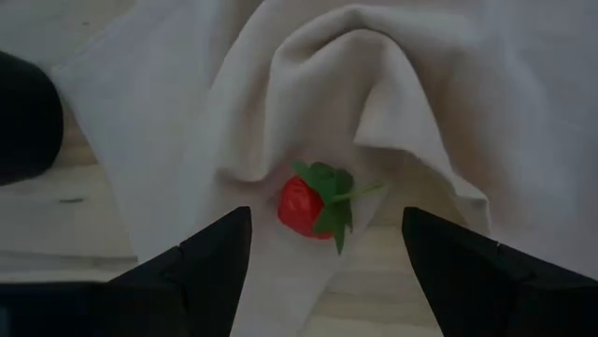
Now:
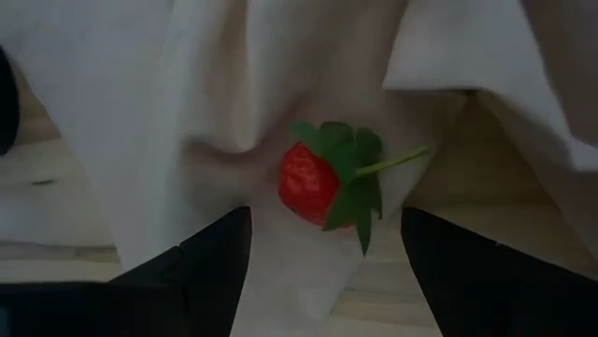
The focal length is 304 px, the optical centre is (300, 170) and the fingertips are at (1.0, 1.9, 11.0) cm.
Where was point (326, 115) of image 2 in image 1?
[314, 158]
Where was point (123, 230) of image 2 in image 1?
[145, 241]
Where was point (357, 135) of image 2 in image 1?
[336, 173]
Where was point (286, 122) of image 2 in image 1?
[287, 161]
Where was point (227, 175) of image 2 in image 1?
[241, 196]
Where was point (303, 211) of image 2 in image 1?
[296, 225]
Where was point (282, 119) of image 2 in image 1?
[284, 158]
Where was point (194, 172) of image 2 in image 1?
[220, 194]
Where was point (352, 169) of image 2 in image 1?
[332, 195]
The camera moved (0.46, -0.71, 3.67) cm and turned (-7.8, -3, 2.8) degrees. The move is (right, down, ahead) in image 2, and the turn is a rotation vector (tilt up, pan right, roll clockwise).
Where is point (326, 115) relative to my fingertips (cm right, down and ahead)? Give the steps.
In image 1: (314, 158)
Lens distortion: small
Corrected for the turn = (314, 158) rotated by (7.8, 3, -2.8) degrees = (329, 115)
Parallax in x = 329 - 326 = 3 px, too small to triangulate
Estimated depth ≈ 9.2 cm
Right of the camera = (x - centre x) * depth / focal length = (326 - 300) * 9.2 / 304 = 0.8 cm
Down from the camera = (y - centre y) * depth / focal length = (115 - 170) * 9.2 / 304 = -1.7 cm
Offset = (right, down, depth) - fingertips = (0.8, -1.7, 9.2) - (1.0, 1.9, 11.0) = (-0.2, -3.6, -1.8) cm
Between the fingers? no
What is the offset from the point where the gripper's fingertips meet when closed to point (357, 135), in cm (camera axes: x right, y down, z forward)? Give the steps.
In image 1: (336, 173)
Lens distortion: small
Corrected for the turn = (336, 173) rotated by (7.8, 3, -2.8) degrees = (352, 129)
Parallax in y = 129 - 135 = -6 px, too small to triangulate
Estimated depth ≈ 9.1 cm
Right of the camera = (x - centre x) * depth / focal length = (357 - 300) * 9.1 / 304 = 1.7 cm
Down from the camera = (y - centre y) * depth / focal length = (135 - 170) * 9.1 / 304 = -1.0 cm
Offset = (right, down, depth) - fingertips = (1.7, -1.0, 9.1) - (1.0, 1.9, 11.0) = (0.7, -2.9, -1.9) cm
Between the fingers? no
